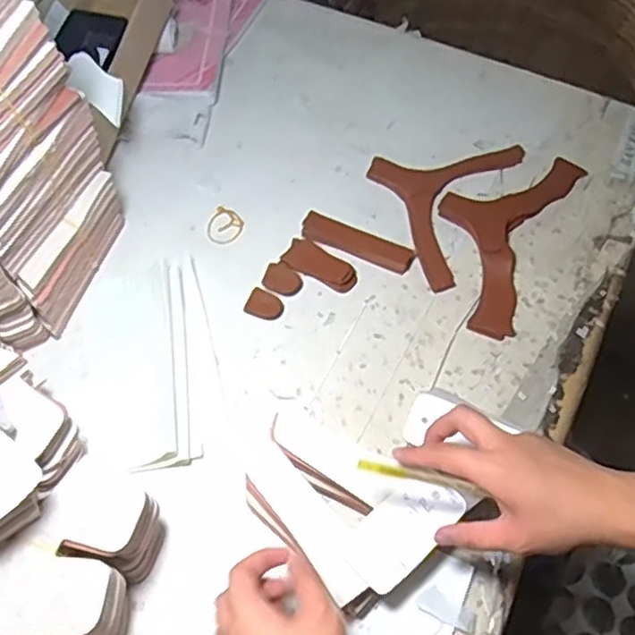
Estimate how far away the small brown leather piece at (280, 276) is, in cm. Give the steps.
Edge pixels: (265, 270), (300, 289)
Real size ≈ 4.2 cm
Size in pixels = √((300 − 265)² + (289 − 270)²) = 40 px
Focal length ≈ 660 px
Distance from the camera = focal length × real size ÷ size in pixels = 660 × 4.2 ÷ 40 = 69.3 cm
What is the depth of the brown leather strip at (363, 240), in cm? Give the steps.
Edge pixels: (303, 222), (411, 264)
Real size ≈ 12.5 cm
Size in pixels = √((411 − 303)² + (264 − 222)²) = 116 px
Distance from the camera = focal length × real size ÷ size in pixels = 660 × 12.5 ÷ 116 = 71.1 cm
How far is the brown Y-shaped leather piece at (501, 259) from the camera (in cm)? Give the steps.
Edge pixels: (558, 157), (479, 334)
Real size ≈ 21.3 cm
Size in pixels = √((558 − 479)² + (334 − 157)²) = 194 px
Distance from the camera = focal length × real size ÷ size in pixels = 660 × 21.3 ÷ 194 = 72.5 cm
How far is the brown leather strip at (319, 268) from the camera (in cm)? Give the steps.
Edge pixels: (288, 248), (354, 286)
Real size ≈ 8.0 cm
Size in pixels = √((354 − 288)² + (286 − 248)²) = 76 px
Distance from the camera = focal length × real size ÷ size in pixels = 660 × 8.0 ÷ 76 = 69.5 cm
